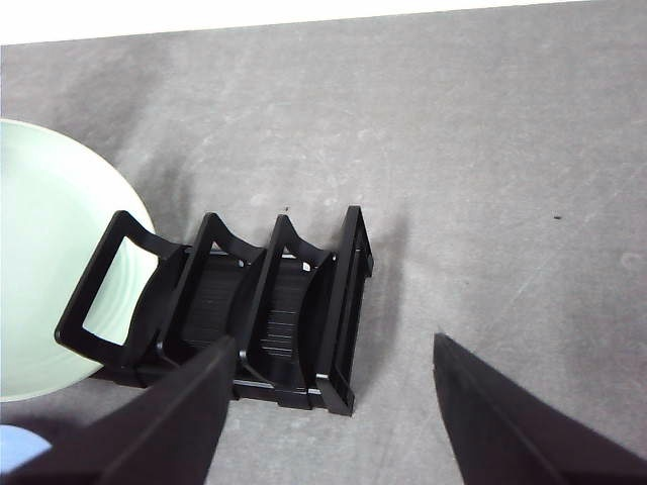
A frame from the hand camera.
Measured sideways from the fingers, the position of the green plate at x=50, y=273 is 22.4 cm to the left.
The along-axis distance from the fingertips to the green plate at x=50, y=273 works out to 22.7 cm.
